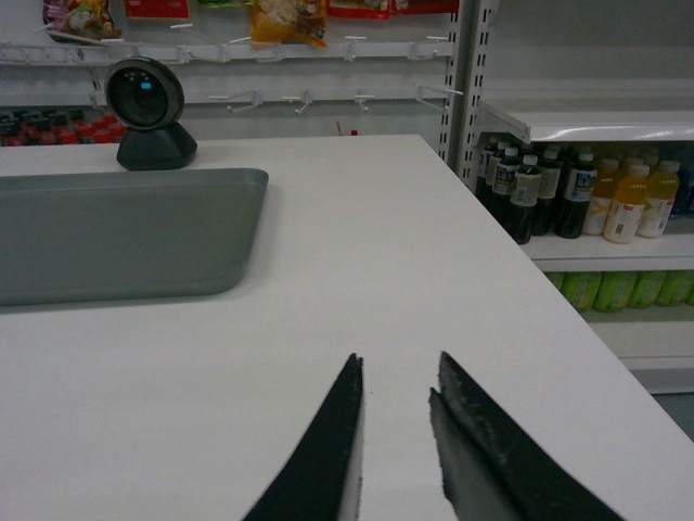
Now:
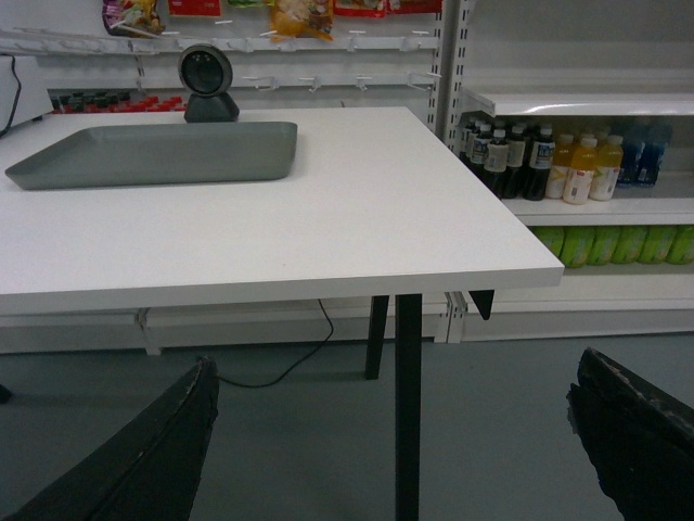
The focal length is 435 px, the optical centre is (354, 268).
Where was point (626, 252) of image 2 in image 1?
[673, 293]
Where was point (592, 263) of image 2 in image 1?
[633, 306]
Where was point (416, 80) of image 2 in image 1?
[427, 94]
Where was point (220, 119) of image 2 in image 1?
[164, 163]
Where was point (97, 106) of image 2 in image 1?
[36, 129]
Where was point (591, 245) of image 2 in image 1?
[633, 287]
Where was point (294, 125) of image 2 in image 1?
[263, 173]
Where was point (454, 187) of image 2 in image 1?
[524, 311]
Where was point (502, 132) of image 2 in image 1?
[534, 159]
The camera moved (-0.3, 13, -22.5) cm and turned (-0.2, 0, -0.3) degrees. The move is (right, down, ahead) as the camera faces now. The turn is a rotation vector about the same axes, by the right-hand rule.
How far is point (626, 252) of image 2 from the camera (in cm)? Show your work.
In image 1: (673, 293)
Lens distortion: small
Without the rotation = (673, 293) rotated by (0.2, 0, 0.3) degrees = (673, 293)
Parallax in x = 673 - 626 = 47 px
Pixels from centre = 673 - 354 = 319 px
Depth = (focal length * move right - pixels from centre * move ahead) / parallax = (435 * (-0.3) - 319 * (-22.5)) / 47 = (-130.5 - (-7177.5)) / 47 = 7047 / 47 = 149.9 cm
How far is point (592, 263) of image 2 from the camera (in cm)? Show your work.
In image 1: (633, 306)
Lens distortion: small
Without the rotation = (633, 306) rotated by (0.2, 0, 0.3) degrees = (633, 306)
Parallax in y = 306 - 263 = 43 px
Pixels from centre = 306 - 268 = 38 px
Depth = (focal length * move down - pixels from centre * move ahead) / parallax = (435 * 13 - 38 * (-22.5)) / 43 = (5655 - (-855)) / 43 = 6510 / 43 = 151.4 cm
